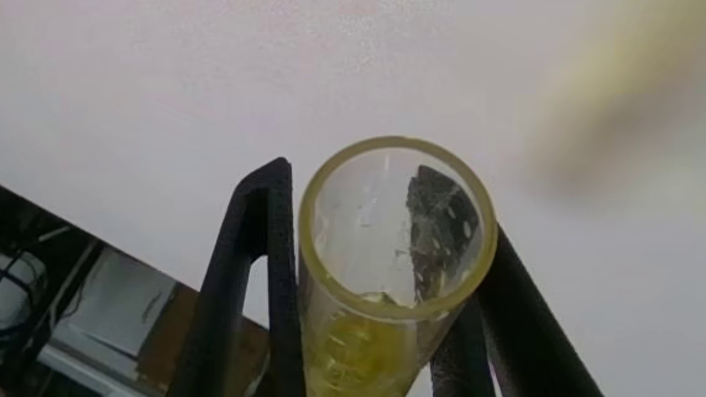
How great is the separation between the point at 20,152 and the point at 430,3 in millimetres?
283

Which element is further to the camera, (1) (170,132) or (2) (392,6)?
(1) (170,132)

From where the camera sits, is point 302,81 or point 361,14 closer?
point 361,14

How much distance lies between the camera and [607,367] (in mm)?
333

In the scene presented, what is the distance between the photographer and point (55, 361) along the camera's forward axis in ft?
8.509

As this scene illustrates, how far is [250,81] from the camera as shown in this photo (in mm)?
264

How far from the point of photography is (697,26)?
17.7cm

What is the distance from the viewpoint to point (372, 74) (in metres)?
0.235

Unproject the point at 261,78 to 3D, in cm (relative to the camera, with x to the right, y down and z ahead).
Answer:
(-3.1, -3.9, 26.1)

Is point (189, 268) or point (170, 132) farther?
point (189, 268)

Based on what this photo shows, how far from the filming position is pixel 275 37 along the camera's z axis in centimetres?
23.9

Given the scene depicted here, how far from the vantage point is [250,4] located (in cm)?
23.1

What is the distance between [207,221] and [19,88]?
0.105 meters

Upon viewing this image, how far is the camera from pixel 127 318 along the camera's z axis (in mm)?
2639

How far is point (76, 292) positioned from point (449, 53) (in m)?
2.609

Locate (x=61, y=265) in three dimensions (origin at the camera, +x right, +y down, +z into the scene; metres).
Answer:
(-0.959, 0.219, 2.539)

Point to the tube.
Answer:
(391, 272)

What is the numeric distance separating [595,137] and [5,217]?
2.389 m
